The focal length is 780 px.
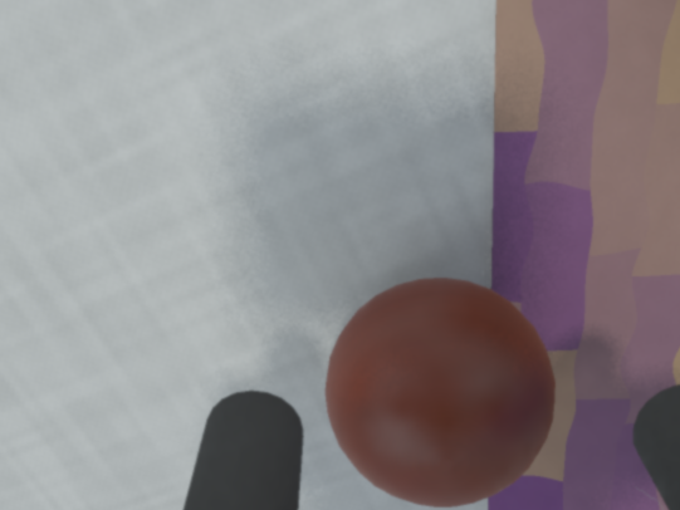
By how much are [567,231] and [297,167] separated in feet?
0.180

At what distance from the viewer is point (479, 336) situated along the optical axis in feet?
0.426

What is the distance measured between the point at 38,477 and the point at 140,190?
8.4 centimetres

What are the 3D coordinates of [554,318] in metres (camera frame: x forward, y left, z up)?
(0.163, -0.045, -0.013)

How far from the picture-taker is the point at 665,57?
5.52 inches

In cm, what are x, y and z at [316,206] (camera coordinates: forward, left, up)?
(15.7, 0.5, 1.0)

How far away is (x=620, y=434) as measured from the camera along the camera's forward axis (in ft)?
0.573

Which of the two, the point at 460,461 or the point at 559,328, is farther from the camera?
the point at 559,328

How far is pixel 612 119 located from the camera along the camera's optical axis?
145 mm

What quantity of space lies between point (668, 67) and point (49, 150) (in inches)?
4.63

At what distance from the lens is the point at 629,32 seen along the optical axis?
13.9 cm

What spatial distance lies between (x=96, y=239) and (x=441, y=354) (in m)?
0.079

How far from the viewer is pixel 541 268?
0.159 m

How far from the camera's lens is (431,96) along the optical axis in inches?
5.75

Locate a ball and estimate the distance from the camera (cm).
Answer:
(440,392), 12.6 cm

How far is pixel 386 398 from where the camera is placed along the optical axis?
0.128m
